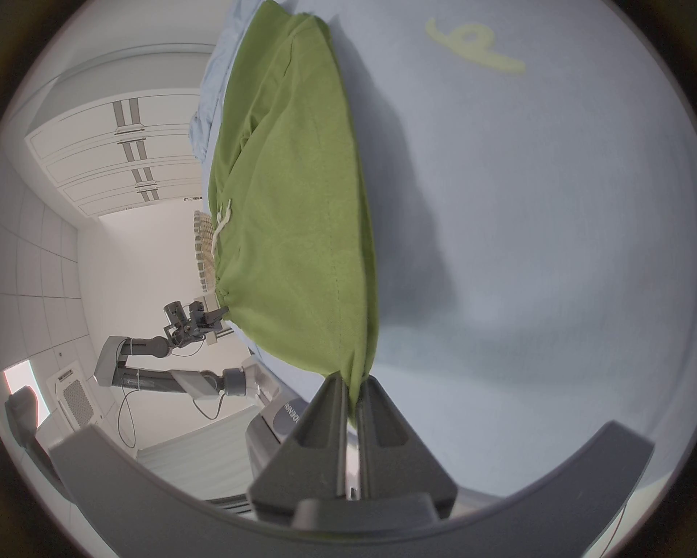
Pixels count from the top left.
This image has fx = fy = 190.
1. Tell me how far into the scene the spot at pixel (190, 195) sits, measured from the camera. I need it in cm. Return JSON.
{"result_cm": 183.1}
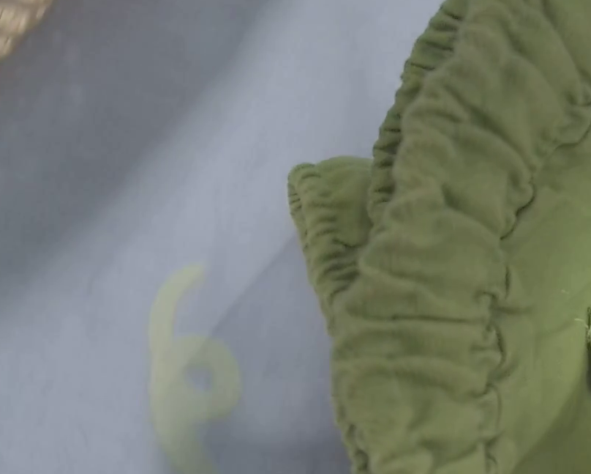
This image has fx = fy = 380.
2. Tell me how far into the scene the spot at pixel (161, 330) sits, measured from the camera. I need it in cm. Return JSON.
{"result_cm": 9.1}
